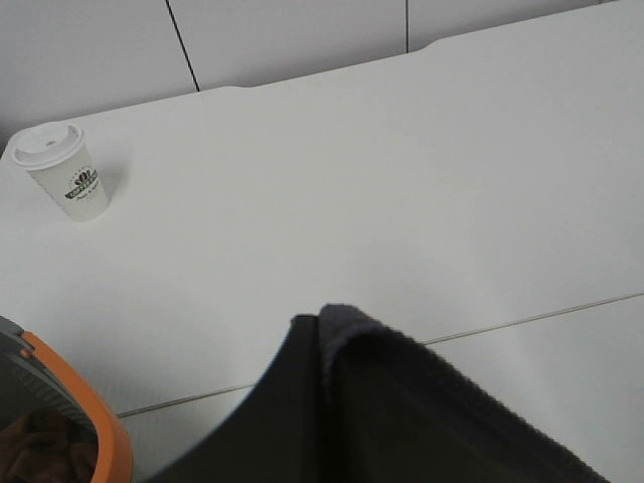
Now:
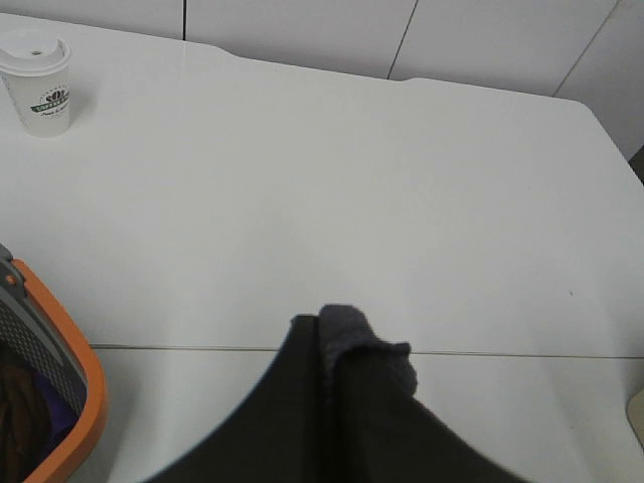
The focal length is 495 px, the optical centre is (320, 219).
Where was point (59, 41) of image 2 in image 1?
[71, 126]
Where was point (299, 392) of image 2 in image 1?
on the gripper
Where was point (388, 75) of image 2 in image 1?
[407, 49]
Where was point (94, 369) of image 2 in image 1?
[103, 423]
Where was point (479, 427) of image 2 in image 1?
[611, 388]
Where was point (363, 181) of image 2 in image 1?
[403, 160]
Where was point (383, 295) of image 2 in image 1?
[454, 270]
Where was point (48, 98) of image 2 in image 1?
[76, 181]
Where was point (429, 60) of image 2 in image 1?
[444, 18]
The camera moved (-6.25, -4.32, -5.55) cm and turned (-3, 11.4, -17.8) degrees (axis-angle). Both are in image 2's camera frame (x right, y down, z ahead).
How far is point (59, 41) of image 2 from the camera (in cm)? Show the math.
Match in image 1: (71, 126)
Lens distortion: small
With the camera's turn undone = (71, 126) rotated by (3, -11.4, 17.8) degrees = (-19, -14)
Disparity in x = -19 - 59 = -78 px
Pixels from centre = -19 - 320 = -339 px
Depth = (focal length · move right - pixels from centre · move ahead) / disparity = (495 · (-6.25) - (-339) · (-5.55)) / (-78) = (-3093.75 - 1881.45) / (-78) = -4975.2 / (-78) = 63.8 cm
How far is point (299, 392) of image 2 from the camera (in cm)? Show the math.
Match in image 1: it moves with the camera, so can't triangulate
Depth ≈ 8.2 cm
